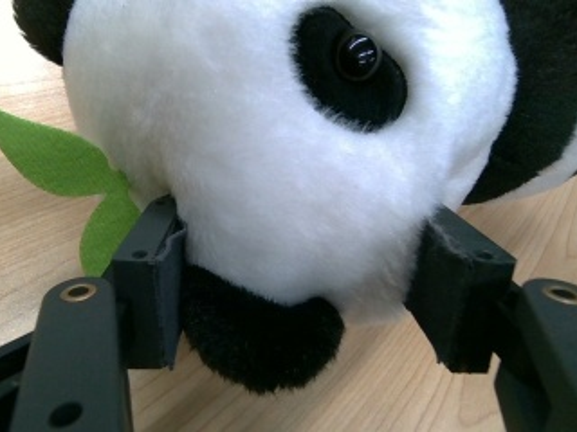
Question: Is the black ear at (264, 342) found to the left or right of the green felt leaf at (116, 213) in this wrist-cam image?
Answer: right

Question: With respect to the picture, does the black ear head down or up to reach the green felt leaf?
Answer: up

Question: Would the black ear turn out too wide for fingers spreading to 10 millimetres? Answer yes or no.
Answer: yes

Question: Moving the soft panda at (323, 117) toward the green felt leaf: up or down, as seen in the picture?
Answer: down

Question: Does the soft panda appear to the left or to the right of the green felt leaf in the frame?
Answer: right

